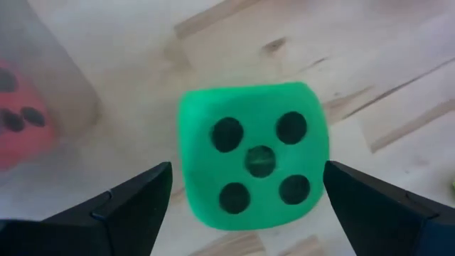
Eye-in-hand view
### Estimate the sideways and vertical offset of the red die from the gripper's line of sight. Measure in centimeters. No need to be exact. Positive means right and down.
(-14, -1)

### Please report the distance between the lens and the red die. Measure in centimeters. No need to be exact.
14

